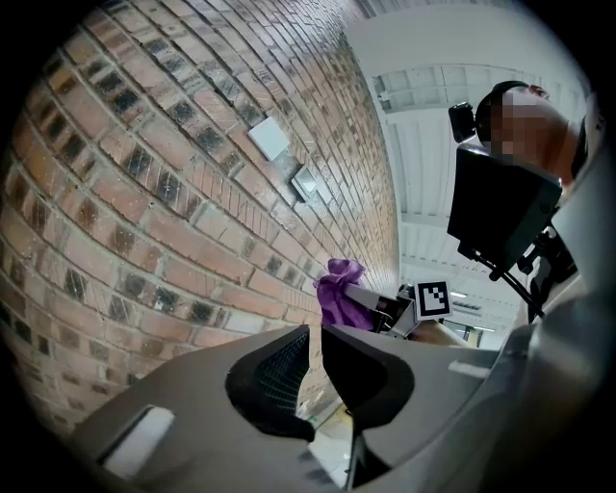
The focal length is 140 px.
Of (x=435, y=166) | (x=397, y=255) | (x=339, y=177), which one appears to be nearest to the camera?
(x=339, y=177)

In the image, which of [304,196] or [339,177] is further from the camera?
[339,177]

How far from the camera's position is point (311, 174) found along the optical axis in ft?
1.427

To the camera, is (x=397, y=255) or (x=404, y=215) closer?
(x=404, y=215)

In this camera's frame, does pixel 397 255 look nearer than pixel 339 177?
No

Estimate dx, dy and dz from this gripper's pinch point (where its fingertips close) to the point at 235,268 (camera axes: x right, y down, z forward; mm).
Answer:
(-178, -3, 201)

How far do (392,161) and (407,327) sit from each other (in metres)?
1.440

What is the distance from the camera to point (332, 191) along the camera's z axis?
541 millimetres

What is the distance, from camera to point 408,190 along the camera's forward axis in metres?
1.569

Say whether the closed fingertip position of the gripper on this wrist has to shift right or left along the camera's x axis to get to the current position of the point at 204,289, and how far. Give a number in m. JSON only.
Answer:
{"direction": "left", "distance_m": 0.230}

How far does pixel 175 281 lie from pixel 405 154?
1.946 metres

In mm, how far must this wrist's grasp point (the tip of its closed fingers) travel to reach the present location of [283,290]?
346

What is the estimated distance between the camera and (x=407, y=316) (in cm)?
18.5

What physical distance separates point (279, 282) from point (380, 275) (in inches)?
50.45

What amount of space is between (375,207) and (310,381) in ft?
4.028

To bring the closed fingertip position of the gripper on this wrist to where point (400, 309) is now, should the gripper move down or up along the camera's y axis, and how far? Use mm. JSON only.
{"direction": "down", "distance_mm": 49}

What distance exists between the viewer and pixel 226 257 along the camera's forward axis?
0.292 meters

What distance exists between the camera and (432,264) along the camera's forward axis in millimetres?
2391

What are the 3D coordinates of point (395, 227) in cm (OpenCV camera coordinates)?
(102.2, -22.4, 157.9)

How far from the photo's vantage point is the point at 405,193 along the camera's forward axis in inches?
64.11

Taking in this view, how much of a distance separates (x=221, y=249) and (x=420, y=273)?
365.8 cm

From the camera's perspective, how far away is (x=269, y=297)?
0.400 m

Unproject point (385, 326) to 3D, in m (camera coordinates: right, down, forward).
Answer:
(0.130, 0.138, 0.213)

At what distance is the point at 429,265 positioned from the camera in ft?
7.900

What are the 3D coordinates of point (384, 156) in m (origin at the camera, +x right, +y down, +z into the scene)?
(0.603, -0.723, 0.981)

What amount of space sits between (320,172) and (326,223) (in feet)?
0.614

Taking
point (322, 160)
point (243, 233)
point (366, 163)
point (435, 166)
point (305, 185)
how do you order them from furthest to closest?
point (435, 166) > point (366, 163) > point (322, 160) > point (305, 185) > point (243, 233)
